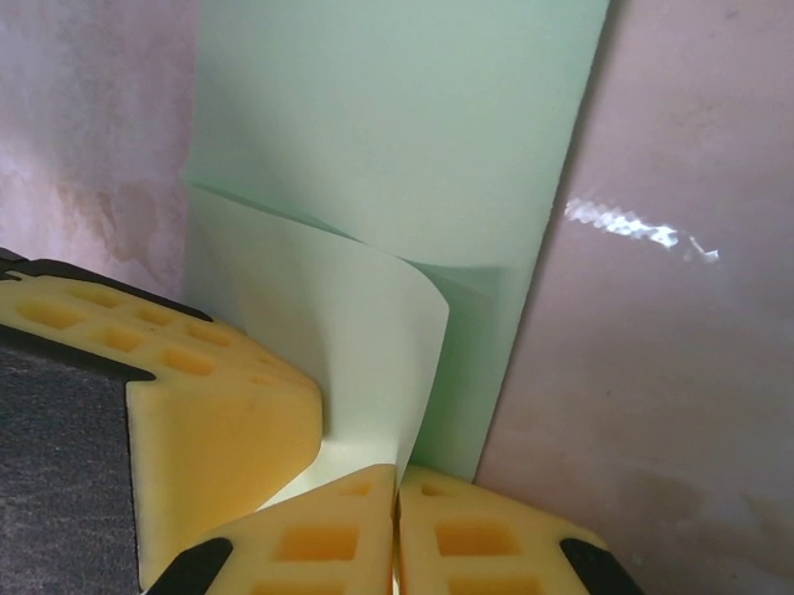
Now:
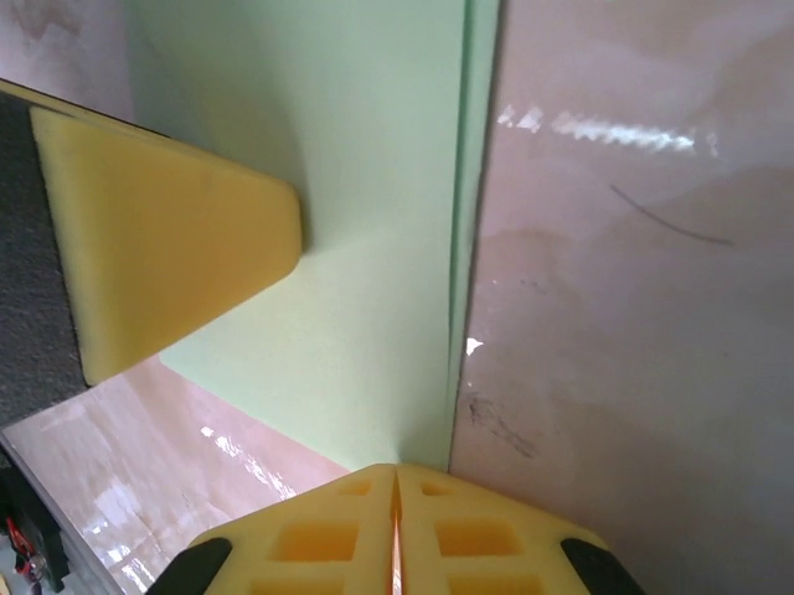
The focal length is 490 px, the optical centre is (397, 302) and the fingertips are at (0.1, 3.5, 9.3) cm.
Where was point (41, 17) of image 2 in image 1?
[127, 250]
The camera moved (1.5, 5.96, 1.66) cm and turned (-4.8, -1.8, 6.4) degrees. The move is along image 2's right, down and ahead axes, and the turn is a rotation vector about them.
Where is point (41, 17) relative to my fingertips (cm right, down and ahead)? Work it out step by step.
Match in image 1: (127, 250)
Lens distortion: small
Without the rotation = (127, 250) rotated by (4.8, 1.8, -6.4) degrees = (138, 239)
Shift in y = 239 - 17 = 222 px
Pixels from centre = 239 - 302 = -63 px
Depth = (focal length * move down - pixels from centre * move ahead) / shift = (490 * 5.96 - (-63) * 1.66) / 222 = (2920.4 - (-104.58)) / 222 = 3024.98 / 222 = 13.6 cm
Right of the camera = (x - centre x) * depth / focal length = (41 - 397) * 13.6 / 490 = -9.9 cm
Down from the camera = (y - centre y) * depth / focal length = (17 - 302) * 13.6 / 490 = -7.9 cm
From the fingertips = (right, down, depth) - fingertips = (-9.9, -7.9, 13.6) - (0.1, 3.5, 9.3) = (-10.0, -11.4, 4.3) cm
Would the fingertips close on that exact spot? no
